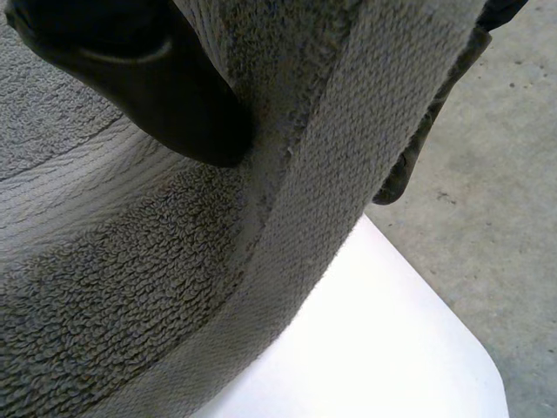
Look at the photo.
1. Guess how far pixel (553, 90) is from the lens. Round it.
0.42 m
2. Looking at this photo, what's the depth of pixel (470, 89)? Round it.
0.46 m
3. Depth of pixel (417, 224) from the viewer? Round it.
0.52 m
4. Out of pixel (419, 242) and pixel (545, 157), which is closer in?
pixel (545, 157)
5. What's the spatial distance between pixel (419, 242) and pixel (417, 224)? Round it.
0.03 m
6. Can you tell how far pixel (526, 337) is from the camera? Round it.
0.48 m
